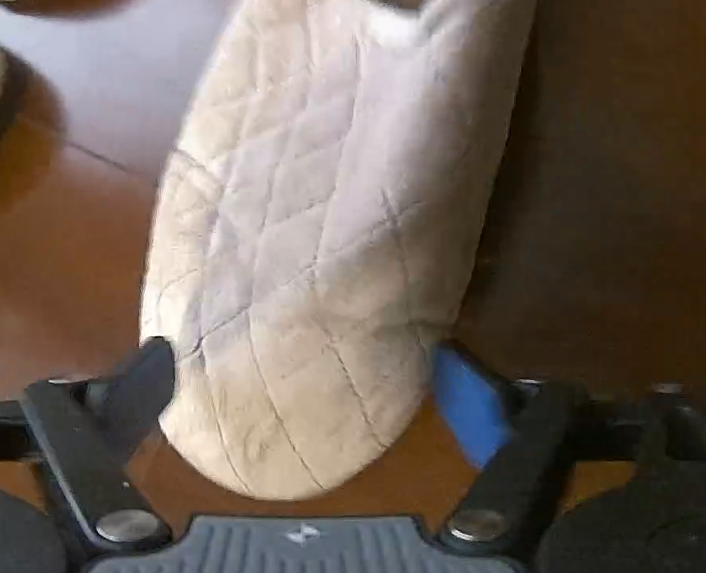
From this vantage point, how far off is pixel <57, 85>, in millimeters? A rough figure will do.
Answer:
266
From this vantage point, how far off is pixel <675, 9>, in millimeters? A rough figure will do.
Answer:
182
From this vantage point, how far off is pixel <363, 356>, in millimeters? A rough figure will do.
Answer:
162
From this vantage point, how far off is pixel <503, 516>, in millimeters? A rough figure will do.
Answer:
68
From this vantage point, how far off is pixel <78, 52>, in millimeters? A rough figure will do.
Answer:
264
